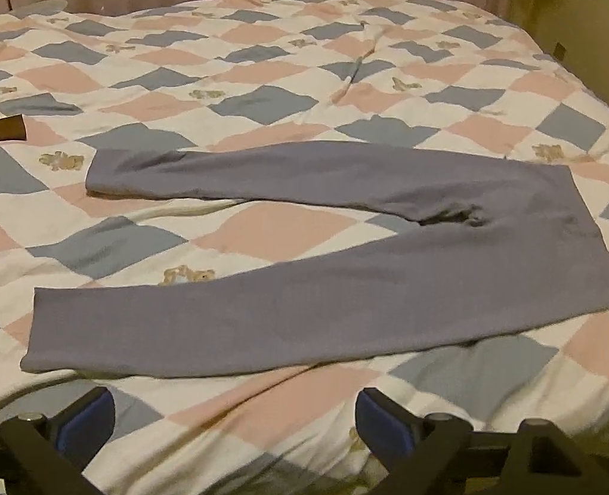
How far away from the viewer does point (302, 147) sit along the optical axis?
2.503ft

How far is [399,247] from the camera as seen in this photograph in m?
0.59

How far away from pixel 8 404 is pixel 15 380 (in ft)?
0.10

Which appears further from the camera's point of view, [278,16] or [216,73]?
[278,16]

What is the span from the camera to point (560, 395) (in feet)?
1.55

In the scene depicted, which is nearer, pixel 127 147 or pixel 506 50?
pixel 127 147

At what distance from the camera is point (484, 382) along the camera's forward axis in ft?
1.55

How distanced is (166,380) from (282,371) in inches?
5.01

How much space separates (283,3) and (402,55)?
48.1 cm

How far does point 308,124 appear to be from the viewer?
813mm

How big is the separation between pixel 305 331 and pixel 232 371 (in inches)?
3.78

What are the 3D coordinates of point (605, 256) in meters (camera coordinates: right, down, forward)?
(0.505, 0.002, 0.624)

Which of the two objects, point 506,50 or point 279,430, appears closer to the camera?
point 279,430

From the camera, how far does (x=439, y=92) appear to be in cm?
98.3

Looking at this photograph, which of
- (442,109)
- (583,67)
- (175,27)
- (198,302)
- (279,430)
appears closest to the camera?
(279,430)

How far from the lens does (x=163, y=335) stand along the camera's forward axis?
489 millimetres

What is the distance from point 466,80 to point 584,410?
2.743 ft

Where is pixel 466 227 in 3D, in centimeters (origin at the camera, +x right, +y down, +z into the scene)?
(23.6, -3.2, 62.3)

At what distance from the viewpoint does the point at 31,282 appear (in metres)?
0.51

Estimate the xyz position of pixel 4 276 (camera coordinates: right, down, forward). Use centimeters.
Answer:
(-39.8, 3.2, 50.3)

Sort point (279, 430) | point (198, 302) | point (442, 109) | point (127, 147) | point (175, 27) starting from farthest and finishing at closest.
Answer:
point (175, 27) > point (442, 109) > point (127, 147) > point (198, 302) > point (279, 430)

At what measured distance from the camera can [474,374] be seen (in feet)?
1.57

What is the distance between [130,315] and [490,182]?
23.66 inches
